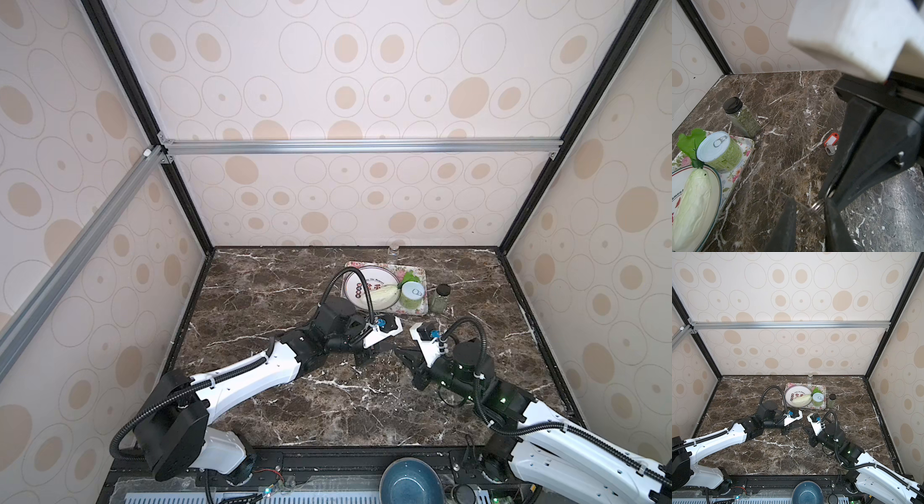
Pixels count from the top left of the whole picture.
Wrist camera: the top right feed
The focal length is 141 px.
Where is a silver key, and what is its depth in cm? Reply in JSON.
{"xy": [830, 150], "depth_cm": 33.6}
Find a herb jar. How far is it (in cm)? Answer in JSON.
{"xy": [742, 118], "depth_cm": 35.1}
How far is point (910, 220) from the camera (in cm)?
24.1
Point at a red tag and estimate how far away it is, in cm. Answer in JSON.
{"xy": [831, 138], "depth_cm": 35.6}
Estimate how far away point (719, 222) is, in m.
0.283
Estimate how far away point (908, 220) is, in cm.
24.1
